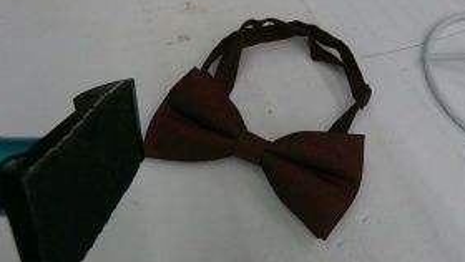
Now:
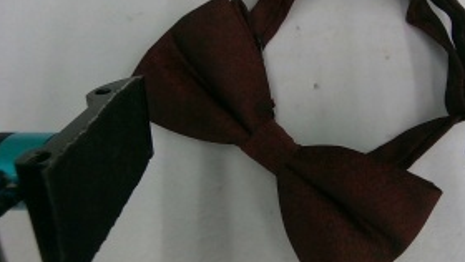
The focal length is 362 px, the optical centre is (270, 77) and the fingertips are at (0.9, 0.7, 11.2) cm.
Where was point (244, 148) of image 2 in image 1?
[234, 152]
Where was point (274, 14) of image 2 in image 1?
[229, 76]
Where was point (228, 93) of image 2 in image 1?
[215, 122]
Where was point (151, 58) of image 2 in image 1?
[157, 120]
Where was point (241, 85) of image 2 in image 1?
[222, 112]
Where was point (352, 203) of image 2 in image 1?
[314, 161]
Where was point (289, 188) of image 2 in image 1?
[271, 163]
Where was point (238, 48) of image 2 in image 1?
[213, 93]
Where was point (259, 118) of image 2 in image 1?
[238, 128]
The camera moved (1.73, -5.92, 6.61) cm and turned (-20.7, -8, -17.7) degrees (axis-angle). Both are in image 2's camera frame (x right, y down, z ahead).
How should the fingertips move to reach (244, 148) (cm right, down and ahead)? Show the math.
In image 1: (234, 152)
Lens distortion: small
With the camera's turn undone = (234, 152) rotated by (20.7, 8, 17.7) degrees = (284, 15)
Disparity in y = 15 - 148 = -133 px
Pixels from centre = 15 - 77 = -62 px
Depth = (focal length * move down - pixels from centre * move ahead) / disparity = (362 * (-5.92) - (-62) * 6.61) / (-133) = (-2143.04 - (-409.82)) / (-133) = -1733.22 / (-133) = 13.0 cm
Right of the camera = (x - centre x) * depth / focal length = (244 - 270) * 13.0 / 362 = -0.9 cm
Down from the camera = (y - centre y) * depth / focal length = (148 - 77) * 13.0 / 362 = 2.5 cm
From the fingertips = (right, down, depth) - fingertips = (-0.9, 2.5, 13.0) - (0.9, 0.7, 11.2) = (-1.8, 1.8, 1.8) cm
Is that point where the fingertips would close? no
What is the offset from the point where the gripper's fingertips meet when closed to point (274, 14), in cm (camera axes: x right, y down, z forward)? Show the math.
In image 1: (229, 76)
Lens distortion: small
With the camera's turn undone = (229, 76) rotated by (20.7, 8, 17.7) degrees = (302, -64)
Disparity in y = -64 - 14 = -78 px
Pixels from centre = -64 - 77 = -141 px
Depth = (focal length * move down - pixels from centre * move ahead) / disparity = (362 * (-5.92) - (-141) * 6.61) / (-78) = (-2143.04 - (-932.01)) / (-78) = -1211.03 / (-78) = 15.5 cm
Right of the camera = (x - centre x) * depth / focal length = (274 - 270) * 15.5 / 362 = 0.2 cm
Down from the camera = (y - centre y) * depth / focal length = (14 - 77) * 15.5 / 362 = -2.7 cm
From the fingertips = (right, down, depth) - fingertips = (0.2, -2.7, 15.5) - (0.9, 0.7, 11.2) = (-0.7, -3.4, 4.3) cm
Is that point where the fingertips would close? no
